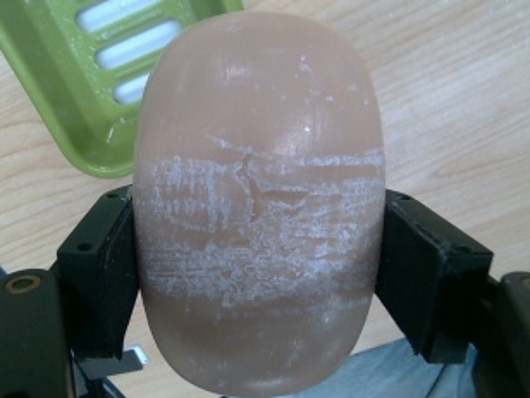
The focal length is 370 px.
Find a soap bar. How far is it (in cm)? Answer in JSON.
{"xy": [258, 186], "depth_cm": 7.3}
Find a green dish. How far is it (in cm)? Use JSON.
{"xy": [64, 38], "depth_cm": 16.9}
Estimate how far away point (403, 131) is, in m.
0.199
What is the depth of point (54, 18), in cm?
16.5
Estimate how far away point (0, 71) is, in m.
0.181
